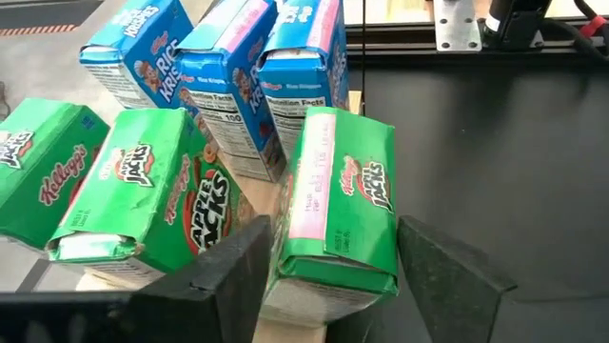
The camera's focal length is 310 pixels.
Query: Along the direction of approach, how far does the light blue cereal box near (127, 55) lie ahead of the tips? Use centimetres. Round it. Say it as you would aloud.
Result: Eleven centimetres.
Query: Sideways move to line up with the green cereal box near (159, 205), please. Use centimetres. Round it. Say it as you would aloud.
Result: Left: seven centimetres.
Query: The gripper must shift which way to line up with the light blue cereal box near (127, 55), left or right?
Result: Left.
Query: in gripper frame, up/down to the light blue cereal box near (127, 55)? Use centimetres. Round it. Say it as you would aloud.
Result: Up: six centimetres.
